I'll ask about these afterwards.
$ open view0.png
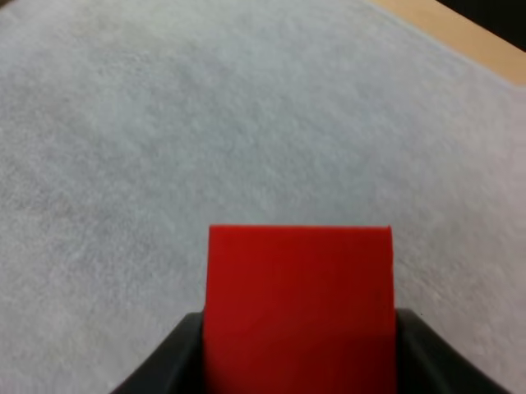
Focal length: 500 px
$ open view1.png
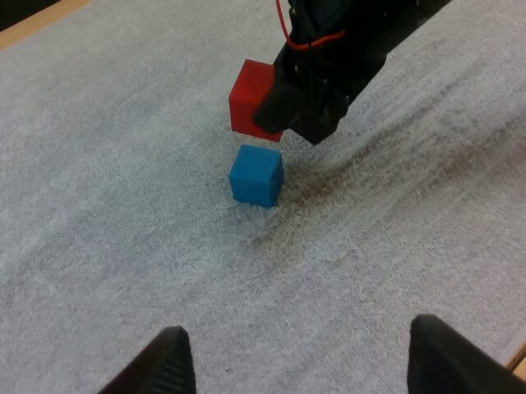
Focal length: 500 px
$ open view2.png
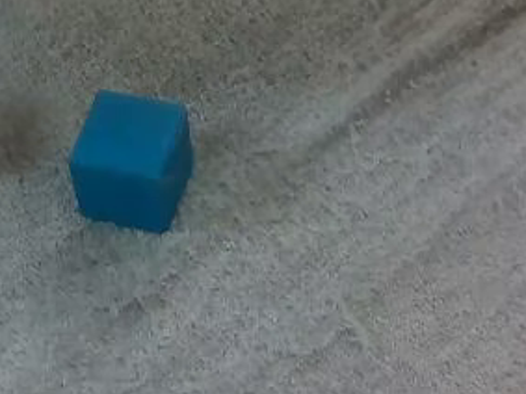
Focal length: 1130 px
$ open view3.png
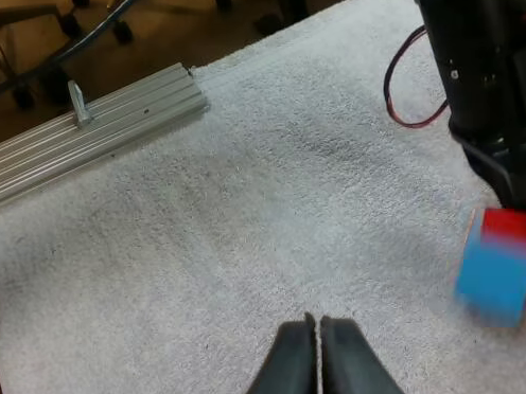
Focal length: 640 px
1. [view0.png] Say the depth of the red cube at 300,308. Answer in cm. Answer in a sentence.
The distance from the camera to the red cube at 300,308 comes out to 10.1 cm.
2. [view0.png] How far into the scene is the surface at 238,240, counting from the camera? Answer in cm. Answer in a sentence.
Judging by eye, the surface at 238,240 is 10.4 cm from the camera.
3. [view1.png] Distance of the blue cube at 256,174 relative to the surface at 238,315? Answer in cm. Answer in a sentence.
As the crow flies, the surface at 238,315 to the blue cube at 256,174 is 12.3 cm.
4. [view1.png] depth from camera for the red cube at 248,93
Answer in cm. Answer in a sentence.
The red cube at 248,93 sits 36.4 cm from the camera.
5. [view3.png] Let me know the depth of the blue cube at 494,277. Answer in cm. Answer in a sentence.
From the lens, the blue cube at 494,277 is about 39.2 cm away.
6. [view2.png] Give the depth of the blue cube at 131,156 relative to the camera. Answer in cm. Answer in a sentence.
Looking through the camera, the blue cube at 131,156 is about 44.2 cm away.
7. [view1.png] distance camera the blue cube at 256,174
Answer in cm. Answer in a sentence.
Judging by eye, the blue cube at 256,174 is 44.2 cm from the camera.
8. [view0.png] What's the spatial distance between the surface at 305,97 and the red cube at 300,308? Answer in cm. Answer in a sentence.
The real-world distance between the surface at 305,97 and the red cube at 300,308 is approximately 34.0 cm.
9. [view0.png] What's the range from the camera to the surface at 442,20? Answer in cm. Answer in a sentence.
Along the camera's viewing axis, the surface at 442,20 is 46.0 cm out.
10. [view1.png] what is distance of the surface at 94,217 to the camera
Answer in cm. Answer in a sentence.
The surface at 94,217 lies at roughly 48.4 cm from the camera.
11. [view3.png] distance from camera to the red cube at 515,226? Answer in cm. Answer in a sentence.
The red cube at 515,226 is at a depth of 39.5 cm.
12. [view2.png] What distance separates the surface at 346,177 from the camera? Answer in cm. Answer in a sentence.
From the lens, the surface at 346,177 is about 49.1 cm away.
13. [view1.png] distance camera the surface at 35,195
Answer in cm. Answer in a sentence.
Along the camera's viewing axis, the surface at 35,195 is 50.4 cm out.
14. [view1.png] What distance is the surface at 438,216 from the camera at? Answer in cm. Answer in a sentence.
The camera sees the surface at 438,216 at a depth of 45.6 cm.
